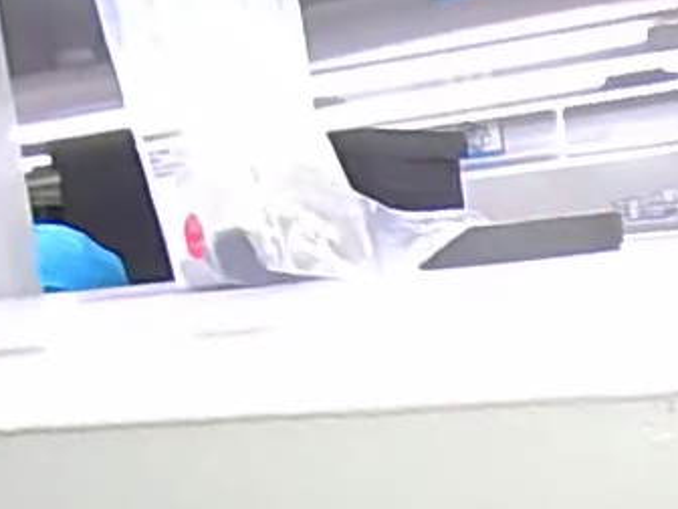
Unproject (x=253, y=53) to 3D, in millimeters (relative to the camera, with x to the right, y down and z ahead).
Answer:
(-44, -105, 659)

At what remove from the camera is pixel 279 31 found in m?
0.67

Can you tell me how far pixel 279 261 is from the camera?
55.5 centimetres

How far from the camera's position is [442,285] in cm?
60.0

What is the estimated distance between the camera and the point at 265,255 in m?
0.55

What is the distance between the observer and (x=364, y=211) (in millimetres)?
689

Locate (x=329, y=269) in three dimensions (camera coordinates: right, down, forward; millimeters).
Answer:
(-4, 8, 578)

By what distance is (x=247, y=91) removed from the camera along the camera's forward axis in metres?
0.66

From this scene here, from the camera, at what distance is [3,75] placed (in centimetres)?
95.4

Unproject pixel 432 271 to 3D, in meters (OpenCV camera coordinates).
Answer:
(0.047, 0.009, 0.595)

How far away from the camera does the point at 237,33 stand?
65.3 centimetres

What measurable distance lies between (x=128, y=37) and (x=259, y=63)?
0.244 feet

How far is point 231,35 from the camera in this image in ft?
2.14
